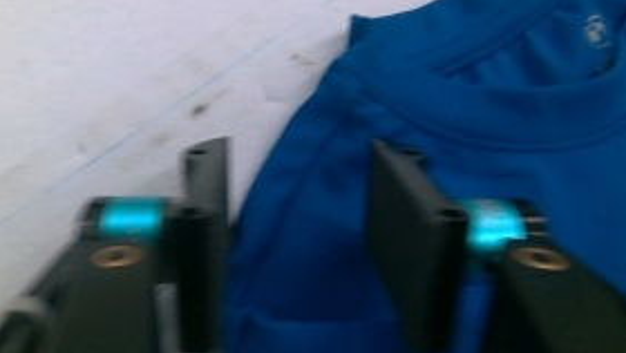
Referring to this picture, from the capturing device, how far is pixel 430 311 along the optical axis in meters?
0.08

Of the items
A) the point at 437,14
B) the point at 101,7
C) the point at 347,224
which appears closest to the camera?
the point at 347,224

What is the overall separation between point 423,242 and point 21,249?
82 millimetres

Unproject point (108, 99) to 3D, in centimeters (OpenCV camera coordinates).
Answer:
(-5.1, -1.9, 11.6)

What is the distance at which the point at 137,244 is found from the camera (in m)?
0.07

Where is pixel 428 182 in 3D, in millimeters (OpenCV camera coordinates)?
(19, 1, 86)

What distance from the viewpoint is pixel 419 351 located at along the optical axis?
0.266ft

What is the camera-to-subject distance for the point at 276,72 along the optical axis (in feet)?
0.43

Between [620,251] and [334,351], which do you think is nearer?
[334,351]

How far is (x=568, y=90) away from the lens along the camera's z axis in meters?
0.14

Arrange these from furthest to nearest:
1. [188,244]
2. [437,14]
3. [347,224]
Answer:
[437,14], [347,224], [188,244]

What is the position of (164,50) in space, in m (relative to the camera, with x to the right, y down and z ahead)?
(-0.040, -0.034, 0.125)

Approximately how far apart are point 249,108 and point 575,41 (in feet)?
0.33

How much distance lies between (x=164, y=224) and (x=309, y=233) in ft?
0.12

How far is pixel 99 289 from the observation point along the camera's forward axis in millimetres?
60

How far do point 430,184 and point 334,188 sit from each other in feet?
0.08

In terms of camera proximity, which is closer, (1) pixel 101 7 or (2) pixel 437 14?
(1) pixel 101 7

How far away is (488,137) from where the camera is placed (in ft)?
0.42

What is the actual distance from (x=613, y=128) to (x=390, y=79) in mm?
71

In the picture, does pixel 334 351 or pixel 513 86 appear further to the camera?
pixel 513 86

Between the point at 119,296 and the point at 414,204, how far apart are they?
4.7 cm

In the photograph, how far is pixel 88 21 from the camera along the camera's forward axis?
4.85 inches

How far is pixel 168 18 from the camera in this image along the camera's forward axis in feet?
0.42
